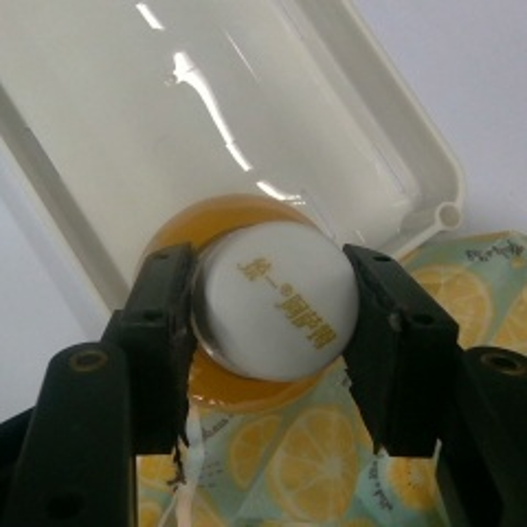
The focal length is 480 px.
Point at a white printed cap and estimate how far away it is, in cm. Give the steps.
Position in the image: (277, 301)
Endpoints: (193, 296), (357, 304)
Apparent size = √((357 - 193)² + (304 - 296)²) = 164 px
True size ≈ 3.2 cm
Distance from the camera = focal length × true size / apparent size = 480 × 3.2 / 164 = 9.4 cm
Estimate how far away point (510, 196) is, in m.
0.308
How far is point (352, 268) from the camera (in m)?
0.095
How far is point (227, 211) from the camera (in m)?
0.136
